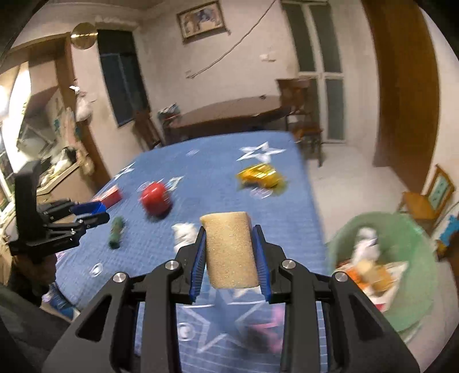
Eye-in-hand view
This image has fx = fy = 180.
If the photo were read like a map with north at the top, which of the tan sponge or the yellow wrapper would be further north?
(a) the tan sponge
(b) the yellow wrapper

(b)

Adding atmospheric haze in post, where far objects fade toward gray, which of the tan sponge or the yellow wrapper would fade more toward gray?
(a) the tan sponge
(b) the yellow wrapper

(b)

